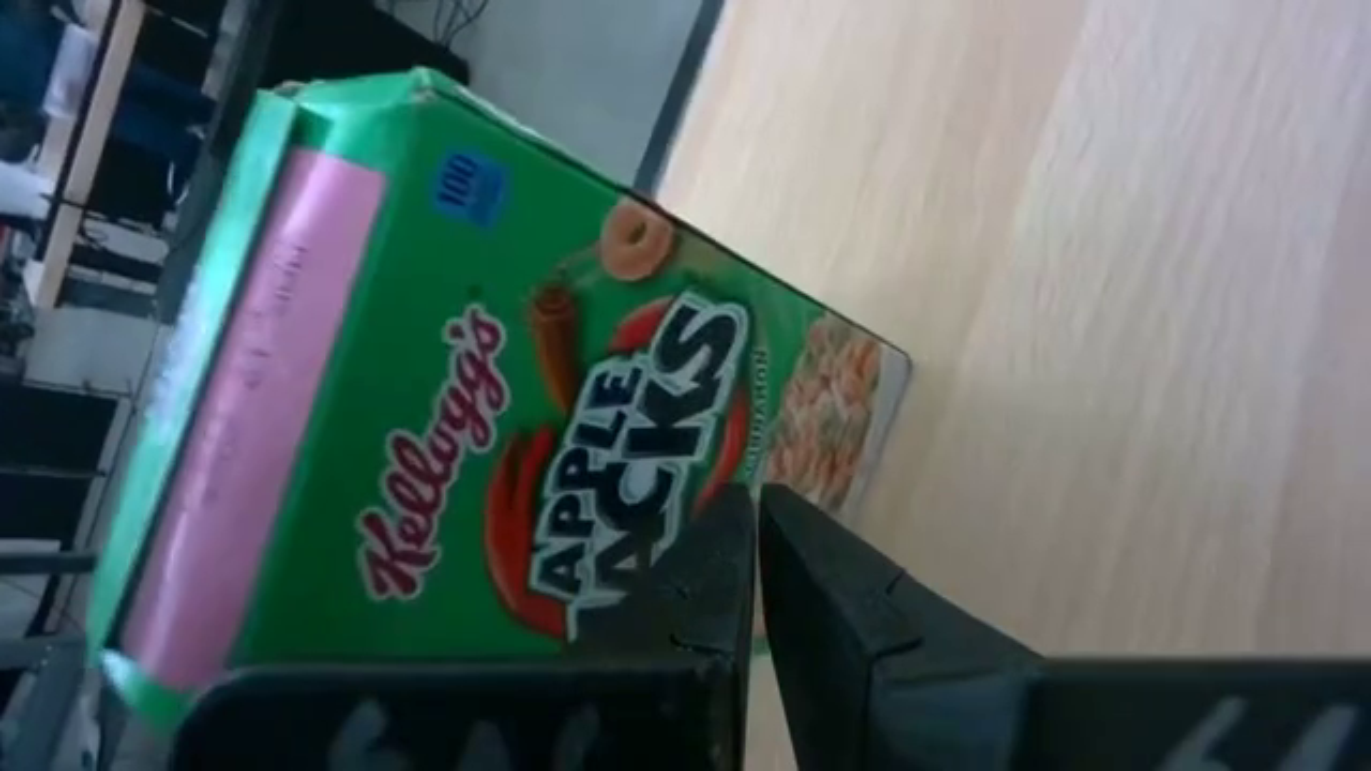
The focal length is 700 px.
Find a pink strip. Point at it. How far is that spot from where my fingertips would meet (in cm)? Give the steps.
Where the fingertips would meet: at (755, 513), depth ~ 11.0 cm
Pink strip: at (183, 622), depth ~ 8.1 cm
Forward = object depth - fingertip depth = 8.1 - 11.0 = -2.9 cm
Right of the fingertips ~ -7.0 cm
Down from the fingertips ~ 0.8 cm
Distance = sqrt(forward**2 + right**2 + down**2) = sqrt((-2.9)**2 + (-7.0)**2 + 0.8**2) = 7.6 cm
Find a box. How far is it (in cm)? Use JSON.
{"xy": [483, 371], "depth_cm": 9.3}
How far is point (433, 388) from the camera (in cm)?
8.9
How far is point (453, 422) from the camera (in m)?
0.092
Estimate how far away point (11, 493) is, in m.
3.525
